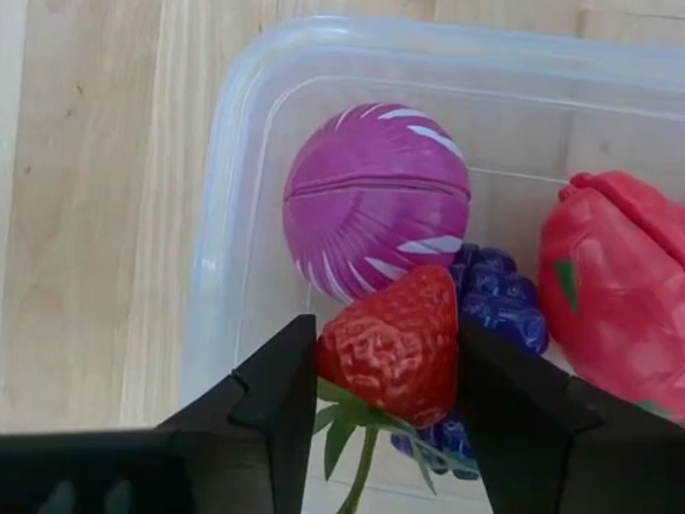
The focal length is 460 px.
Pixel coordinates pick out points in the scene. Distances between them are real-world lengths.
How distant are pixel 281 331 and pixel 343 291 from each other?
2.5 centimetres

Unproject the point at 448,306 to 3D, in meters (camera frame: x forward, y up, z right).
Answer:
(0.097, -0.010, 0.022)

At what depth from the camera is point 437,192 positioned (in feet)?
0.362

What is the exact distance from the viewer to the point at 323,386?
0.092m

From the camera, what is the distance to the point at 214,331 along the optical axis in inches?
6.43

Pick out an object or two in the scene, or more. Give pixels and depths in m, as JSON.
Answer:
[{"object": "strawberry", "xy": [391, 347], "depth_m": 0.088}, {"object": "tub", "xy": [224, 214], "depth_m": 0.162}]

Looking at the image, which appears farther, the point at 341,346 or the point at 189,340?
the point at 189,340

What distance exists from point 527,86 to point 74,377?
0.617ft

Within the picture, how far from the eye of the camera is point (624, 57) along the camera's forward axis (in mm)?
150

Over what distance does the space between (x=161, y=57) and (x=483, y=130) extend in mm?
113

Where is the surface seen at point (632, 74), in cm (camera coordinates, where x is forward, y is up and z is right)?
(15.0, 6.0, 9.6)

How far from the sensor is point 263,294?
162 millimetres

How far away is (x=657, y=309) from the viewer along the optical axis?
11.0cm

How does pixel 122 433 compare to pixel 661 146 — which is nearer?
pixel 122 433

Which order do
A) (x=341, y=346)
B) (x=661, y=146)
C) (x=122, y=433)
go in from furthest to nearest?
(x=661, y=146) > (x=341, y=346) > (x=122, y=433)

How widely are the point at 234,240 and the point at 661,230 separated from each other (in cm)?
12.6

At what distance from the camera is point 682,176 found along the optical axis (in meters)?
0.150

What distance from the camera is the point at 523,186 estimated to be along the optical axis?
15.3cm
